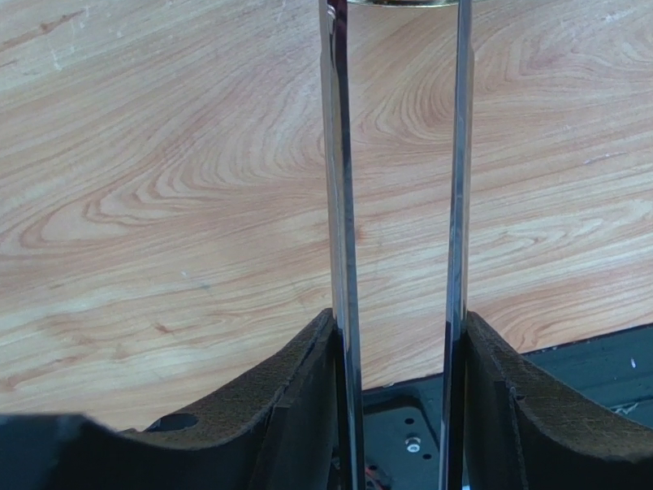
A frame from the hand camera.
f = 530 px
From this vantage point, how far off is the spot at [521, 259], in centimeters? Close to 27.7 cm.
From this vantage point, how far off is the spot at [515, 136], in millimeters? Approximately 240 mm.
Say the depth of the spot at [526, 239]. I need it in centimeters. It's 26.9 cm away.
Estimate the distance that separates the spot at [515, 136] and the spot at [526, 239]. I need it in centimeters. Around 5.9 cm, point to point.
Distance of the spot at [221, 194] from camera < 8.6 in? No.
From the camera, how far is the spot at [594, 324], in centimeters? Its depth is about 29.5 cm.
